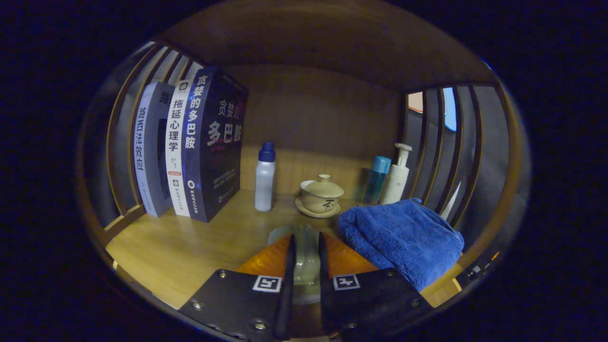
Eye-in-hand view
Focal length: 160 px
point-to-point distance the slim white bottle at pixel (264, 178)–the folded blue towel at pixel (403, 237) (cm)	22
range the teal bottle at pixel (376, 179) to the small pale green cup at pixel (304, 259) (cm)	26
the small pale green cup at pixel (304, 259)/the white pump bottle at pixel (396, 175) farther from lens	white pump bottle
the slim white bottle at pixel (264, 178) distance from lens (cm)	24
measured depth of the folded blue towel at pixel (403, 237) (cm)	14
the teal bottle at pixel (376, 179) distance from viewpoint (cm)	31
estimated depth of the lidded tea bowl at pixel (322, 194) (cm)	25
